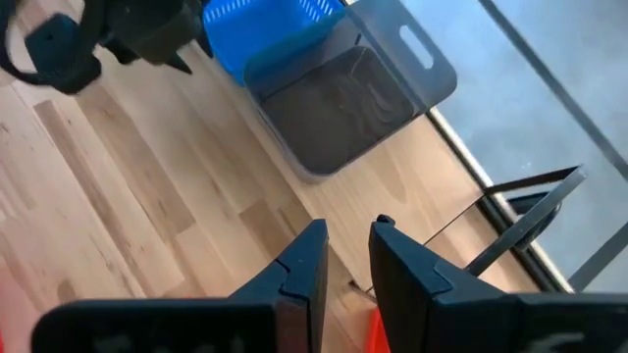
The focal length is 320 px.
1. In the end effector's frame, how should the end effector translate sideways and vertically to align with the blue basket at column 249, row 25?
10 cm left, 10 cm up
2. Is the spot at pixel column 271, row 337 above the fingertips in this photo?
no
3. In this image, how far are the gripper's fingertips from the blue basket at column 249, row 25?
39 cm
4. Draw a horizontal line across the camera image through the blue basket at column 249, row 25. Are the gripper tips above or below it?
below
